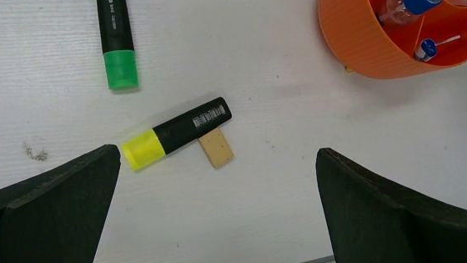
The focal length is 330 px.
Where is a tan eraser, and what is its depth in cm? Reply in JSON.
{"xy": [216, 148], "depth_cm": 30.7}
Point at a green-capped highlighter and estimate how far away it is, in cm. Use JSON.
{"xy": [116, 32], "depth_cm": 28.6}
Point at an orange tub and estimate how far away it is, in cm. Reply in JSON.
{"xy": [352, 19], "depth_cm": 28.7}
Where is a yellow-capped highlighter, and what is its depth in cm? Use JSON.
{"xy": [177, 132], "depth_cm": 29.3}
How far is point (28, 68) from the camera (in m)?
0.279
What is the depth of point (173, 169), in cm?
30.4
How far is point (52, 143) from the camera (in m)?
0.279
